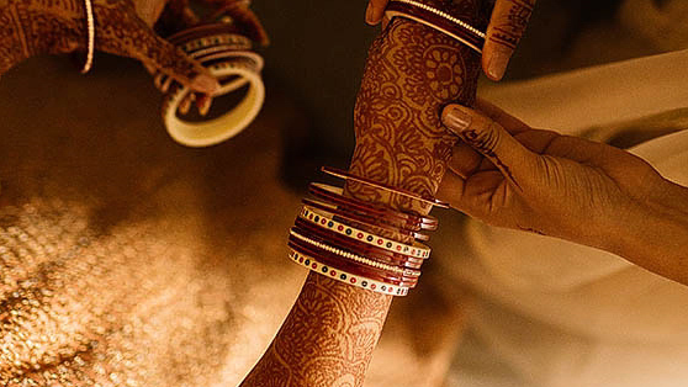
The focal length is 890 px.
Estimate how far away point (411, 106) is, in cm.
46.9
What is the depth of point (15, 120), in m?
0.615
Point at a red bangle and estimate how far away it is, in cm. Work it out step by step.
Position in the image: (356, 247)
Opposite edges: (294, 226), (419, 268)
Span in pixels = sqrt((419 - 294)^2 + (268 - 226)^2) = 132 px
Actual span ≈ 6.7 cm
Depth = focal length * actual span / span in pixels = 890 * 6.7 / 132 = 45.2 cm
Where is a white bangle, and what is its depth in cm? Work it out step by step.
Position in the image: (347, 275)
Opposite edges: (287, 255), (408, 293)
Span in pixels = sqrt((408 - 287)^2 + (293 - 255)^2) = 127 px
Actual span ≈ 6.4 cm
Depth = focal length * actual span / span in pixels = 890 * 6.4 / 127 = 44.9 cm
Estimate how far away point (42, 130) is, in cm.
62.0
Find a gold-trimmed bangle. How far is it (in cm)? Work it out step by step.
Position in the image: (361, 233)
Opposite edges: (300, 212), (428, 256)
Span in pixels = sqrt((428 - 300)^2 + (256 - 212)^2) = 135 px
Actual span ≈ 6.9 cm
Depth = focal length * actual span / span in pixels = 890 * 6.9 / 135 = 45.5 cm
